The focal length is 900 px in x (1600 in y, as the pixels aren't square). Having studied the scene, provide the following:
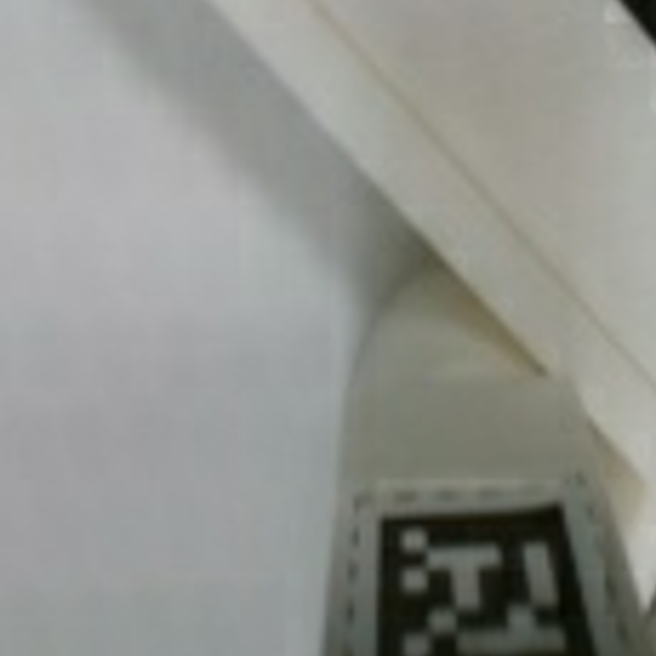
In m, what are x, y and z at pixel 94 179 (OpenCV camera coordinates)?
(-0.035, -0.013, 0.143)

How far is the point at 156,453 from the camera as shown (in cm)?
15.1

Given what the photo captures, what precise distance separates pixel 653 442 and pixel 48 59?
9.4 cm

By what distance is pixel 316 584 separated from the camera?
0.505ft

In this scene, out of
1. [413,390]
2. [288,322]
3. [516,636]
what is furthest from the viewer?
[288,322]

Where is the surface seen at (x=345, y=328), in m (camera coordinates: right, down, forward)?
(0.003, 0.000, 0.146)

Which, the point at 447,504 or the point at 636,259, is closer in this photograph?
the point at 447,504

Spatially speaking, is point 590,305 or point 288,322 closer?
point 590,305

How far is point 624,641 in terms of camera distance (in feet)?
0.249

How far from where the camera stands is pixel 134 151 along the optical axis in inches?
5.61

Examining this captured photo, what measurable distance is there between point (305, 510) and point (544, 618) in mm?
77

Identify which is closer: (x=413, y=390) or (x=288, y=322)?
(x=413, y=390)

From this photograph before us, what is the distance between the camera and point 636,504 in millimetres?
126

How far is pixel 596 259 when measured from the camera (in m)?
0.117

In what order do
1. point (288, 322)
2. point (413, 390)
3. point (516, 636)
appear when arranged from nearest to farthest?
point (516, 636)
point (413, 390)
point (288, 322)

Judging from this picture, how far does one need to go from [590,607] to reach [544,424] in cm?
2.6

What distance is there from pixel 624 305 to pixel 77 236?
8.3 cm

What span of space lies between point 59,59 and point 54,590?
0.163ft

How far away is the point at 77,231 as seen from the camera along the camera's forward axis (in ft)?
0.475

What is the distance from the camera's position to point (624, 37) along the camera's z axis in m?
0.112

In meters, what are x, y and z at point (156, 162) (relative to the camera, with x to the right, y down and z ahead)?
(-0.026, -0.014, 0.143)

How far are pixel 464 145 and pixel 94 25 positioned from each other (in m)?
0.058

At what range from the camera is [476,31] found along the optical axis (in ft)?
0.369
